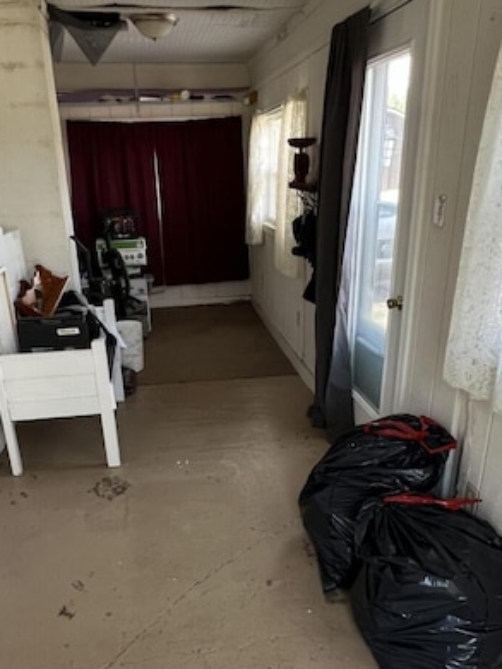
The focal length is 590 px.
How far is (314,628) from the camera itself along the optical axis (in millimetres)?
1828

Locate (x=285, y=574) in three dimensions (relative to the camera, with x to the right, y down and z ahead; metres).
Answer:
(0.12, 0.91, 2.10)

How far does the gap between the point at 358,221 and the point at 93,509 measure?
188cm

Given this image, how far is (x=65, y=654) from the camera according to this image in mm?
1690

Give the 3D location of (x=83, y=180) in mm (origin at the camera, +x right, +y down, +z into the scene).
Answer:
(-1714, -1472, 6205)

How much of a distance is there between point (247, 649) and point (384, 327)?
5.44 feet

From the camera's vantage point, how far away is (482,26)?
6.46ft

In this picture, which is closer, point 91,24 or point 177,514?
point 177,514

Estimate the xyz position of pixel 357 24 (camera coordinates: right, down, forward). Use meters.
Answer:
(0.43, -1.26, 2.81)

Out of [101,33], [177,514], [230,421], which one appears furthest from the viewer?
[101,33]

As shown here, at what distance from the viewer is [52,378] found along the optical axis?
9.13 ft

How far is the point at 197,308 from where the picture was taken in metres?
6.41

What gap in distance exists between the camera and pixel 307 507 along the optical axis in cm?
203

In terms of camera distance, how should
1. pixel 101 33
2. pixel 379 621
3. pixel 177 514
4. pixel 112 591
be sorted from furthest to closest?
pixel 101 33, pixel 177 514, pixel 112 591, pixel 379 621

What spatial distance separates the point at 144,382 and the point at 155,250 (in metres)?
2.60

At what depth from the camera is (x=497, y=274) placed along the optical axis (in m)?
1.69

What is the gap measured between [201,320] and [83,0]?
112 inches

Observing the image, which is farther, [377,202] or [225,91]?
[225,91]

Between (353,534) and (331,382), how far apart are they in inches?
52.1

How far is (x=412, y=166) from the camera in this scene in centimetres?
246

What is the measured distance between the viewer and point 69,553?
2.21 meters

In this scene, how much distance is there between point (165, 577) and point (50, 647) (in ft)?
1.59
